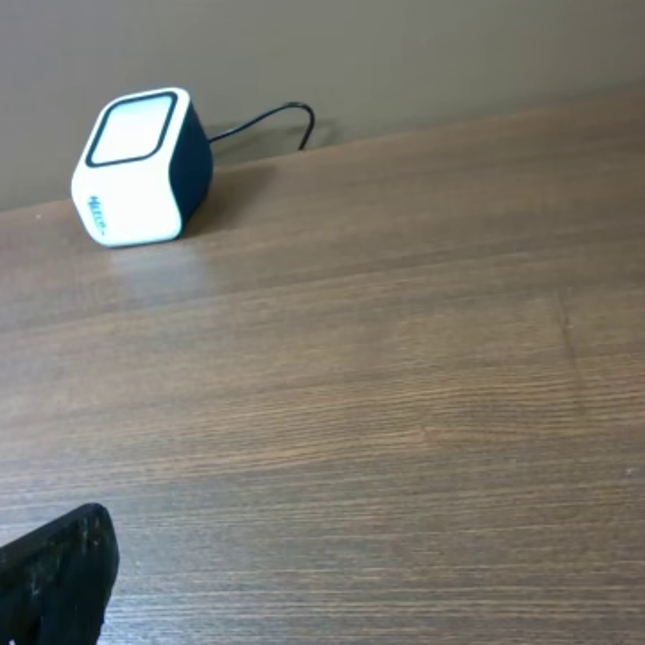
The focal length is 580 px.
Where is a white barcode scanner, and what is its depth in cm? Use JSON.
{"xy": [140, 181], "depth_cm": 45.2}
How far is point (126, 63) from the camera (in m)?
0.541
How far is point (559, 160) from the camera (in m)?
0.455
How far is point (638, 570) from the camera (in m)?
0.207
